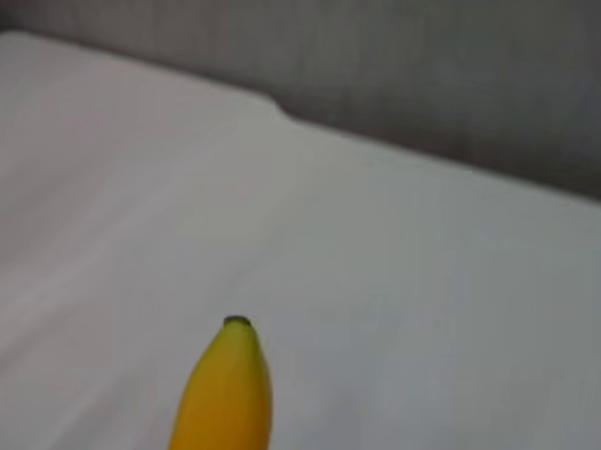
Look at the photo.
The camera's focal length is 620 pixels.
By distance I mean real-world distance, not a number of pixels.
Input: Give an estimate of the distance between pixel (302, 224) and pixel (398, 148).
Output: 5.5 in
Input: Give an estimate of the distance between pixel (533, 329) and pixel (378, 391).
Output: 4.4 in
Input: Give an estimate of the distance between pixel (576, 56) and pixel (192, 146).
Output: 12.7 in
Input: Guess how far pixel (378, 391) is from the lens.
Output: 14.3 in
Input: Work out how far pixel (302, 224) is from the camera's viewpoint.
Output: 18.8 in
